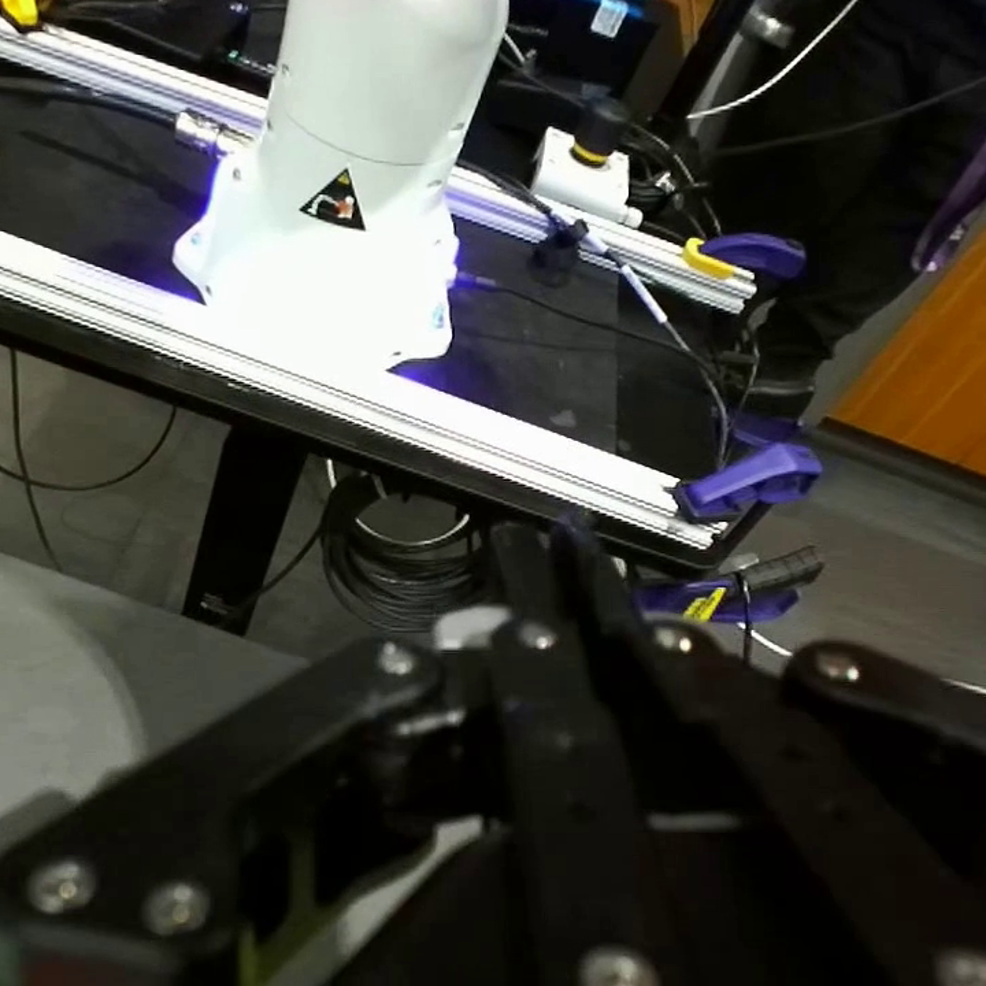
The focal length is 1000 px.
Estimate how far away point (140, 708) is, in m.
0.359
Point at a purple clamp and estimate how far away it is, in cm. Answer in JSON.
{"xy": [774, 477], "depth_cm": 57.0}
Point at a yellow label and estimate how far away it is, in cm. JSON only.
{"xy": [714, 600], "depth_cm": 67.8}
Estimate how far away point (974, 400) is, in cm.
202.9
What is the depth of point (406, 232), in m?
0.560
